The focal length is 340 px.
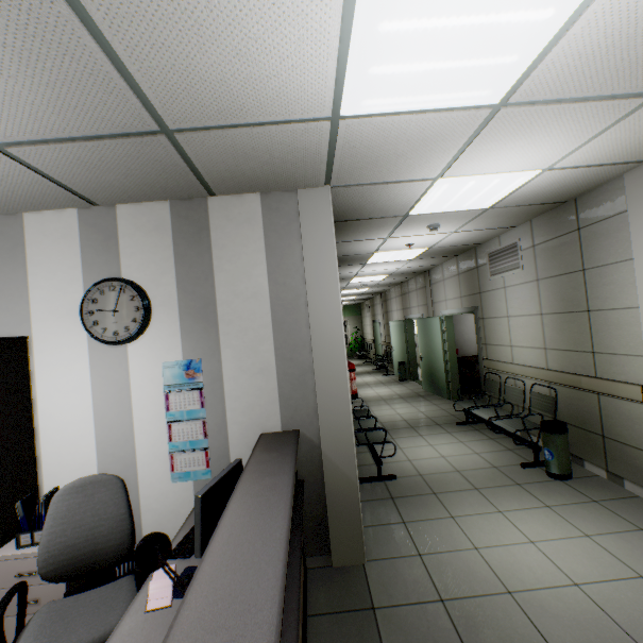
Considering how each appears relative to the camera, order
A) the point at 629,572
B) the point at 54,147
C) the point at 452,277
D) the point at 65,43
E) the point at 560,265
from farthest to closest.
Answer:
the point at 452,277 → the point at 560,265 → the point at 629,572 → the point at 54,147 → the point at 65,43

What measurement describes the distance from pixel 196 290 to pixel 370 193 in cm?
186

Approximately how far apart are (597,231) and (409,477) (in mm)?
3647

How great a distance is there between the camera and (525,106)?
6.92ft

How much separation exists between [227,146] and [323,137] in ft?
2.05

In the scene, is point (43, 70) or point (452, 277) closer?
point (43, 70)

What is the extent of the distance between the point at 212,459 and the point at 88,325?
5.11 ft

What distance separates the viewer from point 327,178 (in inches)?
112

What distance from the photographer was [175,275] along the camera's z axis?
2.97 meters

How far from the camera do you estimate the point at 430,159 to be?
2685 mm

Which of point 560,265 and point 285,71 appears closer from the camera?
point 285,71

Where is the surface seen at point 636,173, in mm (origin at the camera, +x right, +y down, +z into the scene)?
(3006, -1413, 3280)

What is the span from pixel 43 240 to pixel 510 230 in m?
5.95

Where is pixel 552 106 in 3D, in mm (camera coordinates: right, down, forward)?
(1437, -1340, 2131)

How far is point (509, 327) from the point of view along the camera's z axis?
5.63 meters

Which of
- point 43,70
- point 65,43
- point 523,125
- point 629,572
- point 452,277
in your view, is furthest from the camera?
point 452,277

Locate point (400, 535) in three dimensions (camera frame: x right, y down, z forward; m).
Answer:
(0.75, 2.05, 3.29)

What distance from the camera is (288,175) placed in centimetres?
272

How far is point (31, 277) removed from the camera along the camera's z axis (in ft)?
9.60

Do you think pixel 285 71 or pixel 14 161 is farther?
pixel 14 161

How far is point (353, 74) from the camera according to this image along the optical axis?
66.4 inches

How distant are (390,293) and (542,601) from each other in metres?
11.4

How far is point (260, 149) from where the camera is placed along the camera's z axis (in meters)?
2.28
